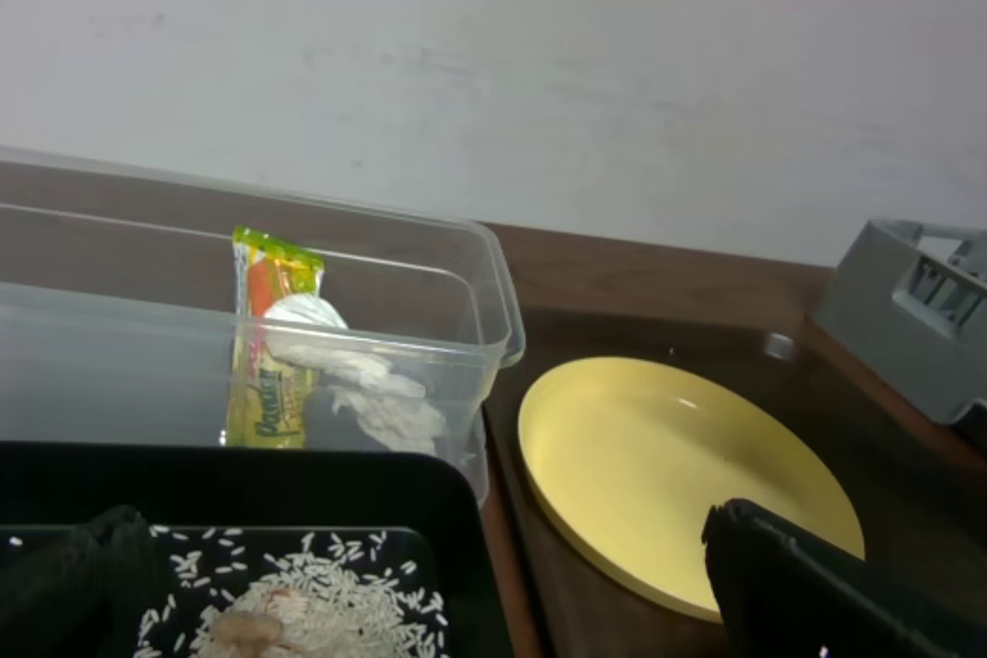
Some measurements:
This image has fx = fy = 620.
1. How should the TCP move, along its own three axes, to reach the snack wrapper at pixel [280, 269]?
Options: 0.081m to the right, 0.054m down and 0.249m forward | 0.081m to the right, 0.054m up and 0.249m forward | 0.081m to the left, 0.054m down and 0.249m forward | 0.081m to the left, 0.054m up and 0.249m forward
0.081m to the left, 0.054m down and 0.249m forward
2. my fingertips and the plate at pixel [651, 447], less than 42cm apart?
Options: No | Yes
Yes
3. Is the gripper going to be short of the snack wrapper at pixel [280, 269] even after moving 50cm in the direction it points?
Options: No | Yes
No
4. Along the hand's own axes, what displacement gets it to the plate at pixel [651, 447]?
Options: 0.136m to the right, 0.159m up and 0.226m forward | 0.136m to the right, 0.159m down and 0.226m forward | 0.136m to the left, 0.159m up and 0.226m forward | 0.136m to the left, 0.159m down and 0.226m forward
0.136m to the right, 0.159m down and 0.226m forward
